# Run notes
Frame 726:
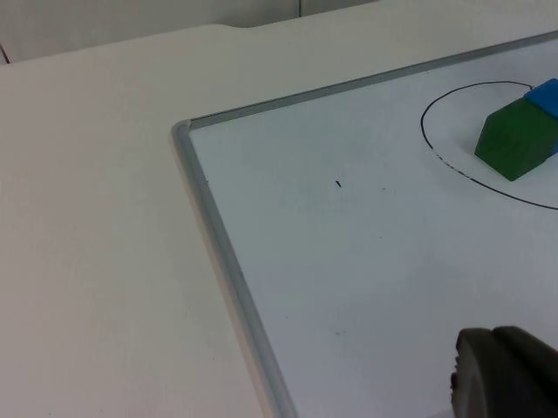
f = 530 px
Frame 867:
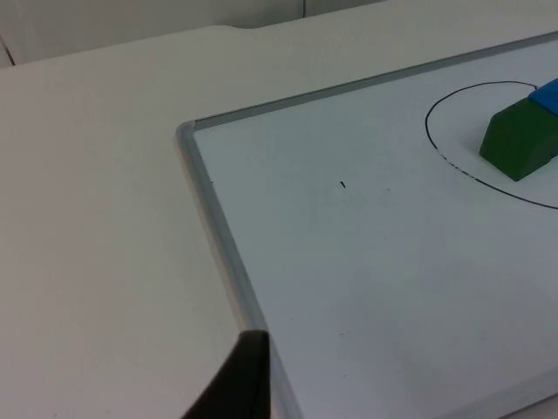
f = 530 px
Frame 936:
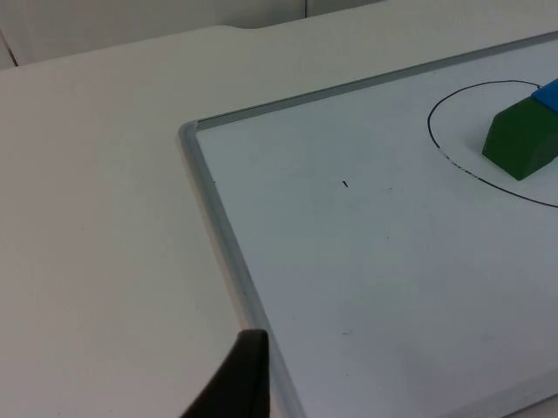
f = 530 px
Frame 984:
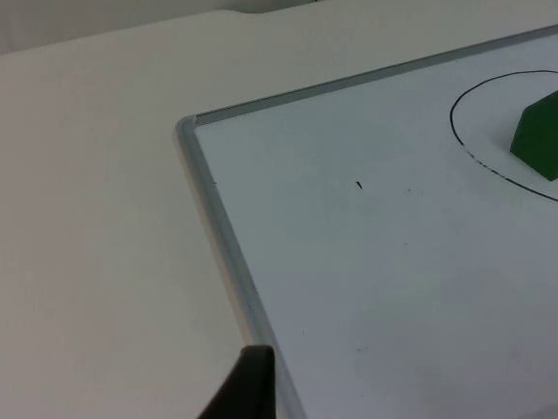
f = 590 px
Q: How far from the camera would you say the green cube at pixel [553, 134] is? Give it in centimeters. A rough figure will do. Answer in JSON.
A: {"answer_cm": 50}
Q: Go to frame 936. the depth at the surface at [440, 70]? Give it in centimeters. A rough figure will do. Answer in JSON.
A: {"answer_cm": 65}
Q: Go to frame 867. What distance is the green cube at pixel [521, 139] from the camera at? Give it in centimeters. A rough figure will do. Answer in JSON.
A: {"answer_cm": 50}
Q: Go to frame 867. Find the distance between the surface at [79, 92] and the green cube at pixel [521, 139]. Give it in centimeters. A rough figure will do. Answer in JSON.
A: {"answer_cm": 49}
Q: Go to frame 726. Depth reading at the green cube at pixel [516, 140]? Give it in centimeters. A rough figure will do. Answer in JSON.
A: {"answer_cm": 50}
